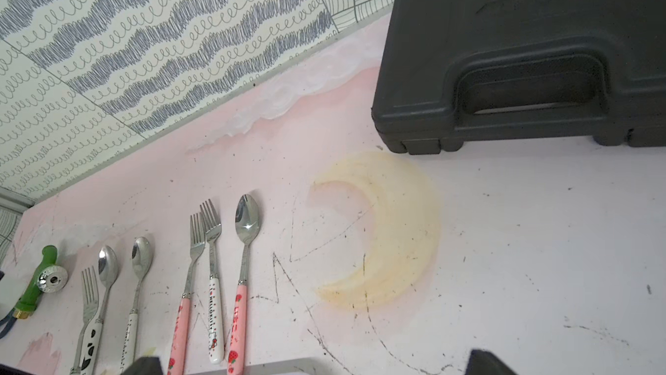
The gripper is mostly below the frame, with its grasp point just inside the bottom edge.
Left/right offset of the spoon seen at (247, 210) with respect to the end effector (centimetres)? A rough figure will do. Answer in a sentence. Compared with the fingertips, the spoon seen at (247, 210) sits off to the side by 8 cm left.
Is the fork seen at (197, 234) to the gripper's left or to its right? Answer in a sentence. The fork seen at (197, 234) is positioned to the gripper's left.
How far is it, along the gripper's heading, from the fingertips to the fork seen at (197, 234) (centimetres)? A rough figure will do. Answer in a sentence. The fork seen at (197, 234) lies ahead of the gripper tips, along the gripper axis, by 29 cm.
